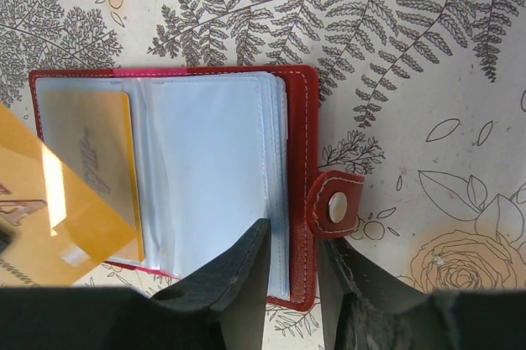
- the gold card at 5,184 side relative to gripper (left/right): left
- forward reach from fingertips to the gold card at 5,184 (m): 0.008
